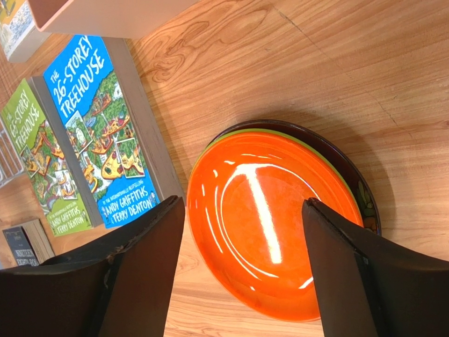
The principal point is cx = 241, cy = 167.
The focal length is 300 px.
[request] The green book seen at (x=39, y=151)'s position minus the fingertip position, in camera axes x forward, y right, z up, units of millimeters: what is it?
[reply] 248, -269, 38
